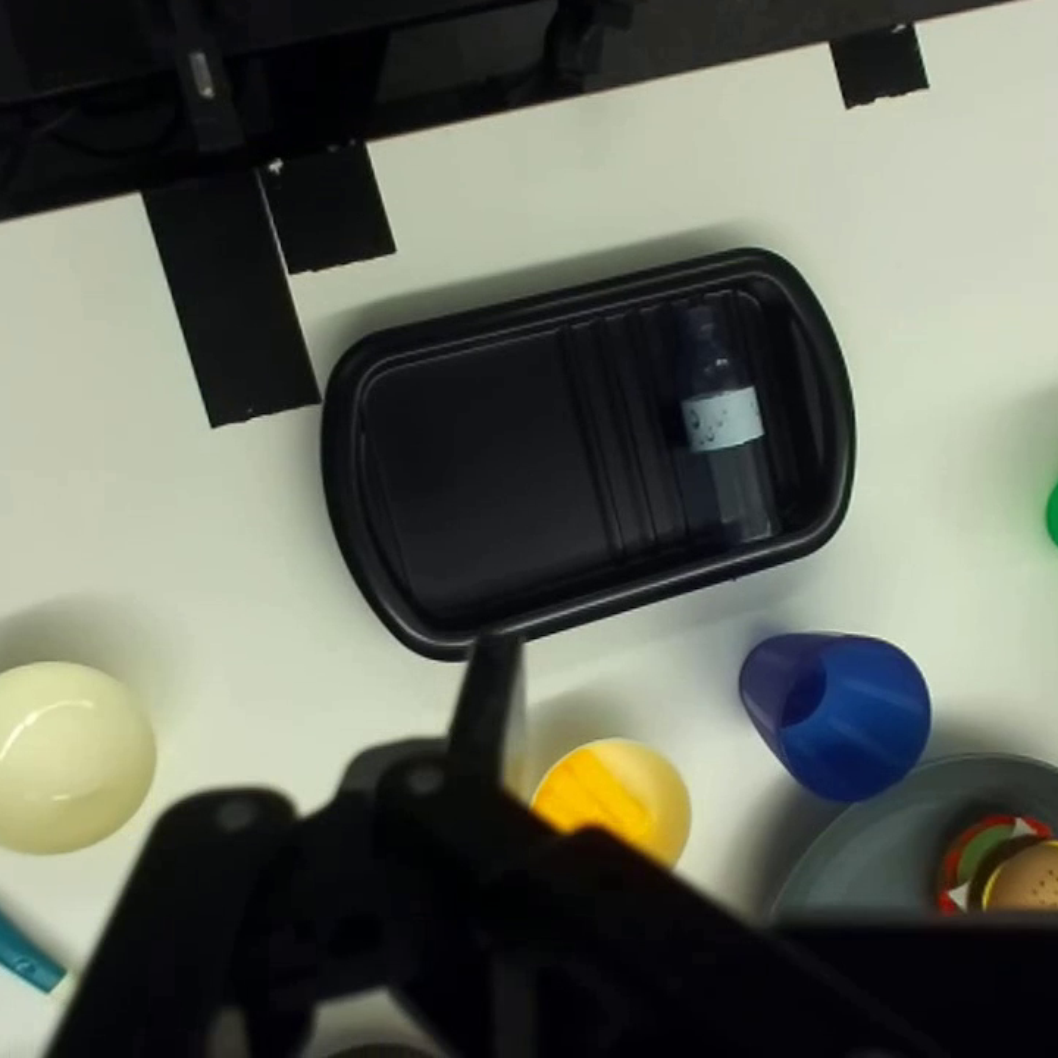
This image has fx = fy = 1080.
If a lidar swept both from the same distance, which of the black tray seen at 481,470 or the cream bowl seen at 49,757 would it hit with more beams? Format: JSON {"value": "the black tray"}
If the arm's fingers were set just wide enough for the cream bowl seen at 49,757, would they be too wide for the black tray seen at 481,470? Format: JSON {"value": "no"}
